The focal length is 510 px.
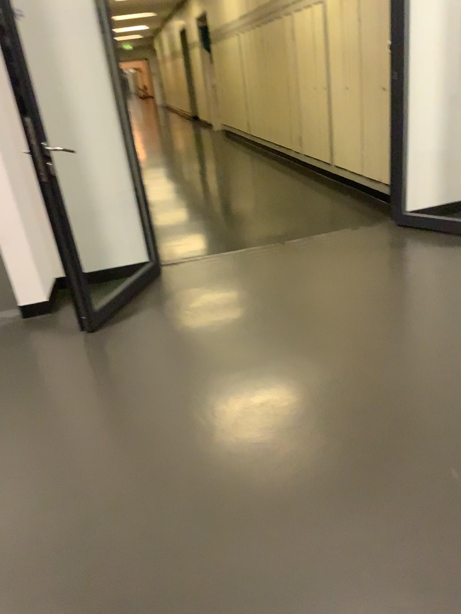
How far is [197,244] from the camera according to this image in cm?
433

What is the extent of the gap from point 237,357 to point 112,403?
2.14ft

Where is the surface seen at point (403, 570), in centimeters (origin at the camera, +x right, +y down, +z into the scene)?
(48, 75, 140)

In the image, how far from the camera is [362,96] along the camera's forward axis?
4383mm

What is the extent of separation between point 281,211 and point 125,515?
320cm

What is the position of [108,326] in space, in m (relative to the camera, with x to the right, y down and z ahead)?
(-0.74, 0.16, 3.11)

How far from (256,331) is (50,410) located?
1.13 m

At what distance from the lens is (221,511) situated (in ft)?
5.50

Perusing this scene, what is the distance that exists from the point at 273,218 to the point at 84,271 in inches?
65.5

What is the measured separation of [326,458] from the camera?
184cm

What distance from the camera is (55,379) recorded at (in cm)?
261

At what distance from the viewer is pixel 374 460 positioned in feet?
5.90

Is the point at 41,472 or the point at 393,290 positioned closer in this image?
the point at 41,472

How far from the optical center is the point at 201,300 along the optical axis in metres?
3.28

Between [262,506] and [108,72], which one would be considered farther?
[108,72]

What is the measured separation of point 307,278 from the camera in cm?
341

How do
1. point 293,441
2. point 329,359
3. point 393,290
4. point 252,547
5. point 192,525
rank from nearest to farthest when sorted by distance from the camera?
point 252,547
point 192,525
point 293,441
point 329,359
point 393,290

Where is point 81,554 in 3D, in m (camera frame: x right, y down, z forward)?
(-0.46, 0.80, 1.60)

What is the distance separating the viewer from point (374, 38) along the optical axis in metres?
4.16

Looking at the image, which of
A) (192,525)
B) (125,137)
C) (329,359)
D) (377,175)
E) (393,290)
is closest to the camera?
(192,525)

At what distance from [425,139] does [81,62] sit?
8.30 ft

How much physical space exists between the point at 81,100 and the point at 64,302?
1.33m

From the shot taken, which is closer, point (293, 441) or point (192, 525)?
point (192, 525)
